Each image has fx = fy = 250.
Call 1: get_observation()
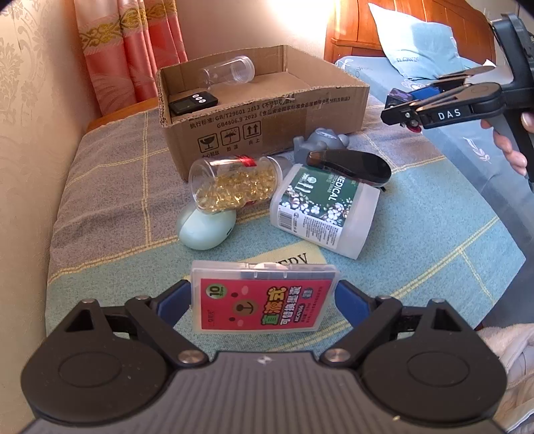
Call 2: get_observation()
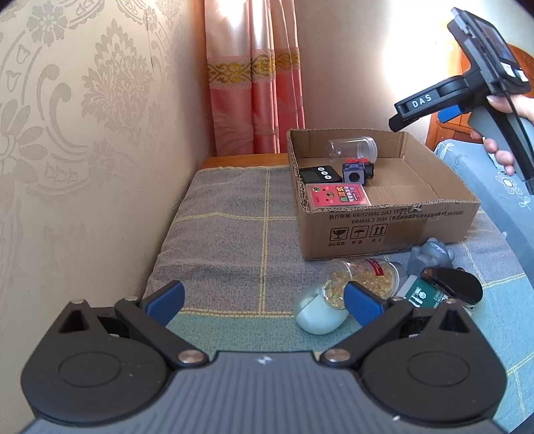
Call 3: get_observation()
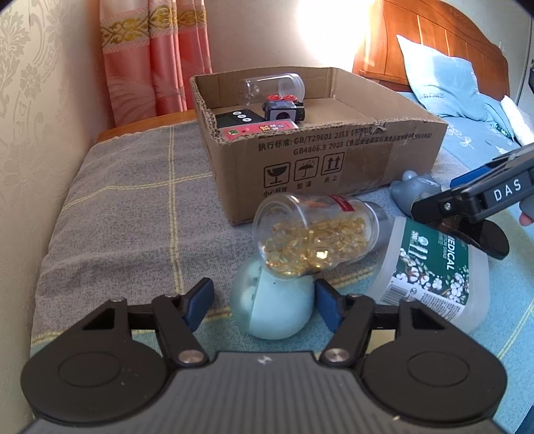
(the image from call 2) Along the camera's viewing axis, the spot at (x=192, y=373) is 5.2 cm out.
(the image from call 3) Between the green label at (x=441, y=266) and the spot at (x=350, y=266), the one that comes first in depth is the green label at (x=441, y=266).
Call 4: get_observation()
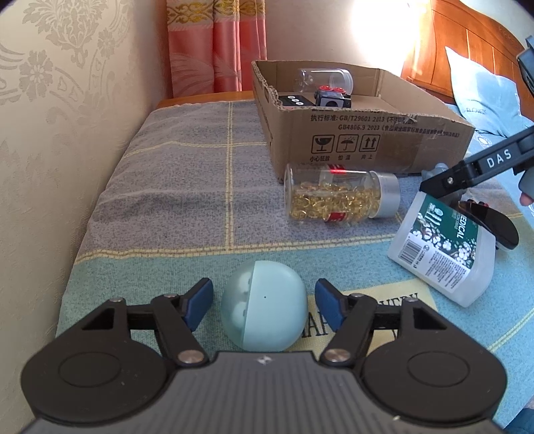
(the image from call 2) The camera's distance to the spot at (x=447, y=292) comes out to 19.4 cm.
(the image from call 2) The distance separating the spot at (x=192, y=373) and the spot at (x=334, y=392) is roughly 3.5 cm.
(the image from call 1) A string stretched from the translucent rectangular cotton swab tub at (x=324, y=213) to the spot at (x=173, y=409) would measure 16.9 cm.
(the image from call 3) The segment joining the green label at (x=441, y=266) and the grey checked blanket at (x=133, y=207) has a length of 24.9 cm.
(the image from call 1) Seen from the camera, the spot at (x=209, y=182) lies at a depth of 18.2 cm.
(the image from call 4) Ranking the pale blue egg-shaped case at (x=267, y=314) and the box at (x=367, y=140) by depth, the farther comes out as the box.
